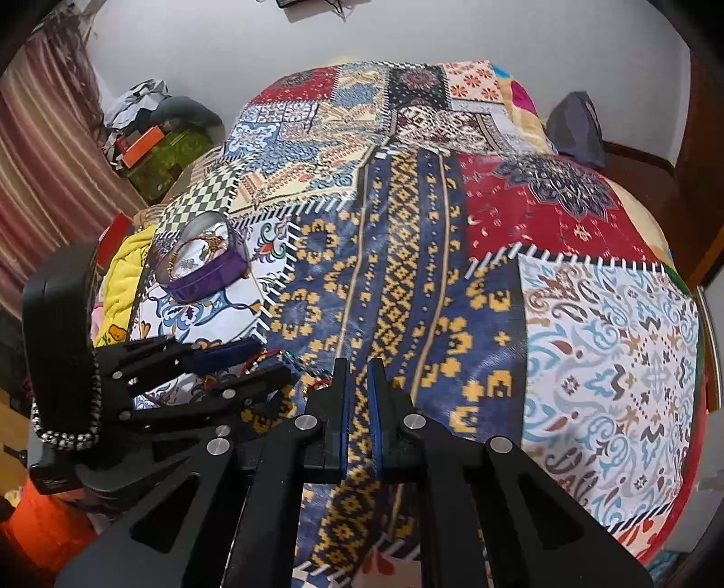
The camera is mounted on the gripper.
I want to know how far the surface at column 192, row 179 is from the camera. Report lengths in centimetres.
About 96.4cm.
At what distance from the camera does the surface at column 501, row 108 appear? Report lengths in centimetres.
About 44.9cm.
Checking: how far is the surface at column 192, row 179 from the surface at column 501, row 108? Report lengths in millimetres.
About 1139mm.
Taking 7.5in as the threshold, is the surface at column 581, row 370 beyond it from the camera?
No.
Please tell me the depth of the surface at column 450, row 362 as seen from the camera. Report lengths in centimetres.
About 12.1cm.
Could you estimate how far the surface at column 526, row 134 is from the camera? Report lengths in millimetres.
About 412mm.
